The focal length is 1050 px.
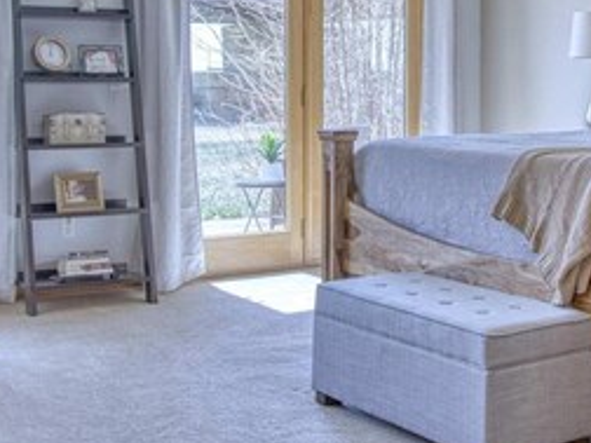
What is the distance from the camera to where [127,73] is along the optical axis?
18.1 feet

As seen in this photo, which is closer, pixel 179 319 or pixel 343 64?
pixel 179 319

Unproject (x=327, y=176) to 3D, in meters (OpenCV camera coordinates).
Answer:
(0.13, -0.18, 4.33)

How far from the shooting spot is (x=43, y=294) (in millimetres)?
5358

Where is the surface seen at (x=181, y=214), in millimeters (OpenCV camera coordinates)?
(-594, -45, 5727)

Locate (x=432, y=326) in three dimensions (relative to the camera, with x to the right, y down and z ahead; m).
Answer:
(0.40, 0.31, 3.09)

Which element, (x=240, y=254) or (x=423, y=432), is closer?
(x=423, y=432)

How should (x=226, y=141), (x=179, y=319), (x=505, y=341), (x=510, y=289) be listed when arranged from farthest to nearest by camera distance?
(x=226, y=141), (x=179, y=319), (x=510, y=289), (x=505, y=341)

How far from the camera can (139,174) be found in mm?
5510

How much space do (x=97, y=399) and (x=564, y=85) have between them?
3580 millimetres

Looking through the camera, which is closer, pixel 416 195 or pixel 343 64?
pixel 416 195

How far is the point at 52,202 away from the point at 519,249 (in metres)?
2.90

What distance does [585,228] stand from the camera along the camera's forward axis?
10.2ft

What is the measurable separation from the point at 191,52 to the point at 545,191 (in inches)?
118

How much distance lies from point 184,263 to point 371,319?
2.55 m

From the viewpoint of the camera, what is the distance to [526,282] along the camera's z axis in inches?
133

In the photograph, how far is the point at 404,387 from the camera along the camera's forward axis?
3224mm

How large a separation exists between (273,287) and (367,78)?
59.3 inches

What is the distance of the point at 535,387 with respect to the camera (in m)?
2.99

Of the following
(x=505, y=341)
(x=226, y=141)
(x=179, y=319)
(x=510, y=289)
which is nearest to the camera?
(x=505, y=341)

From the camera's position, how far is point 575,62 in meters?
6.11

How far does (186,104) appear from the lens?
5684 millimetres

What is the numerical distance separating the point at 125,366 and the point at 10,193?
1.55 m
